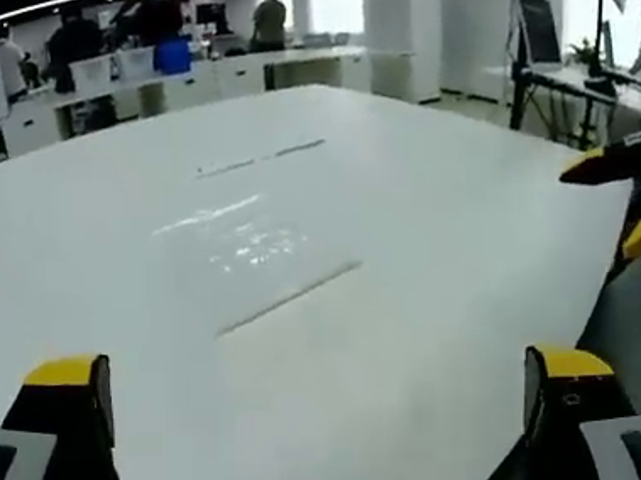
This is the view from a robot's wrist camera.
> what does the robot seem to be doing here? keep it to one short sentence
it seems to be getting ready to pick up a clear, shiny plastic-looking item lying flat on the table.
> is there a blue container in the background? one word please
yes
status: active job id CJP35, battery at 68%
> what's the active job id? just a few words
job id CJP35
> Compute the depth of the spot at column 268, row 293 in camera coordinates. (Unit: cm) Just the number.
35
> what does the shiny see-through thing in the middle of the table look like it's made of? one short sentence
it looks like it's made of thin clear plastic.
